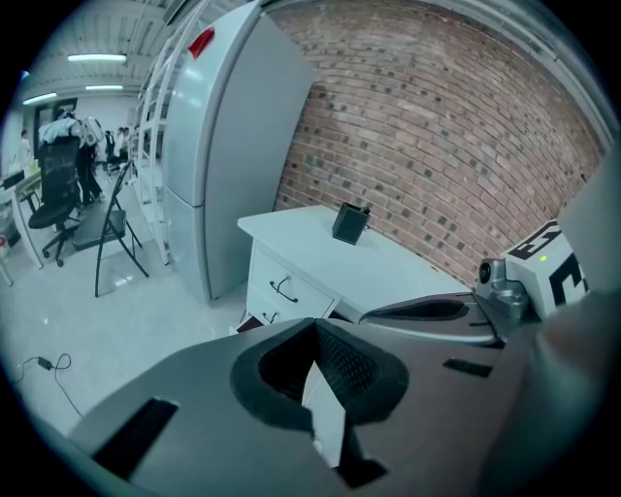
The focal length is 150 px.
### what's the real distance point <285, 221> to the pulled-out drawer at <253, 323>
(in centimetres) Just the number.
56.1

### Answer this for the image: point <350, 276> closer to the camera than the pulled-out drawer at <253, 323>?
Yes.

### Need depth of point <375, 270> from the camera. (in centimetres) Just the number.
41.6

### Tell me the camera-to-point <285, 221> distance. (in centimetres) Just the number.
47.8

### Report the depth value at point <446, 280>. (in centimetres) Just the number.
58.1

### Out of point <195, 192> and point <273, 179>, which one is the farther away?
point <273, 179>

